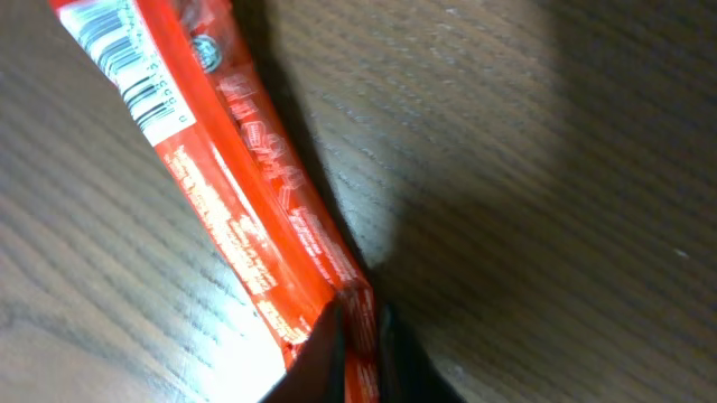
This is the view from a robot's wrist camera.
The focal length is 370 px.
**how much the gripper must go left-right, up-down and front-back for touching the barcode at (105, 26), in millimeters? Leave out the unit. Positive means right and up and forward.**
(-51, 73, 9)

